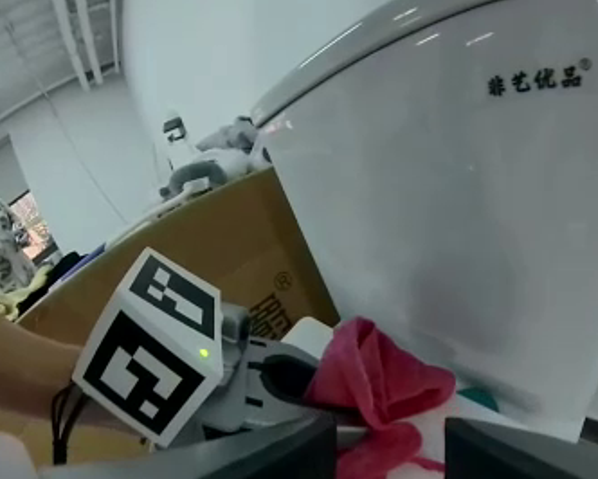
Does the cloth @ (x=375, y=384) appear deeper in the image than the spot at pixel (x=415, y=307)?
no
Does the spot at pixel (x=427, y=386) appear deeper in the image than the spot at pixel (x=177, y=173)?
no
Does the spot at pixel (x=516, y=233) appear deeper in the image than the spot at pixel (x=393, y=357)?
no
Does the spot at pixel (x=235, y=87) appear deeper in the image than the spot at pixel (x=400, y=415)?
yes
